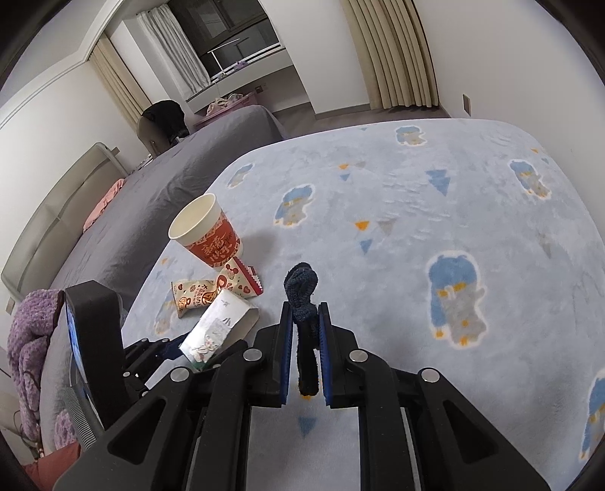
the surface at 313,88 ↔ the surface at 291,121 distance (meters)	0.5
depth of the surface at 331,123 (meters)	1.6
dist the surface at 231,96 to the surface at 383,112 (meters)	1.5
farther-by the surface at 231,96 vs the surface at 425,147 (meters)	1.6
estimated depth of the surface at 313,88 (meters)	1.6
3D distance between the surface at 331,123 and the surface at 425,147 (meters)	1.6
